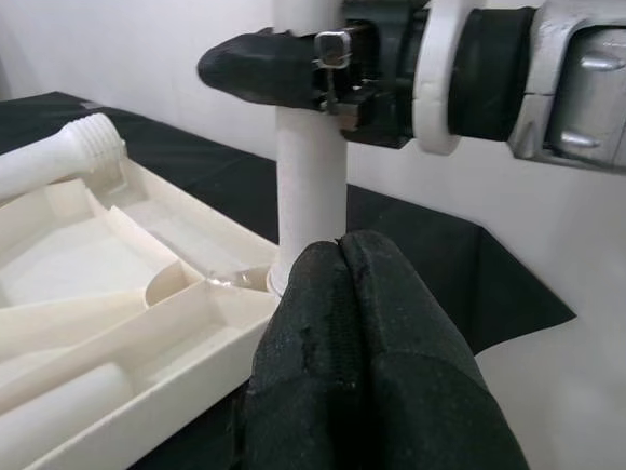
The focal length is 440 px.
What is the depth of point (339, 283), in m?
0.073
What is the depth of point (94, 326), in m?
0.264
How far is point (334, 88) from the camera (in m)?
0.154
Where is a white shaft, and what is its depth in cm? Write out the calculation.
Pixel: (87, 143)
Edge pixels: (31, 144), (45, 184)
Apparent size = sqrt((45 - 31)^2 + (184 - 144)^2) = 42 px
True size: about 3.7 cm
Distance from the camera = focal length * true size / apparent size = 440 * 3.7 / 42 = 38.8 cm
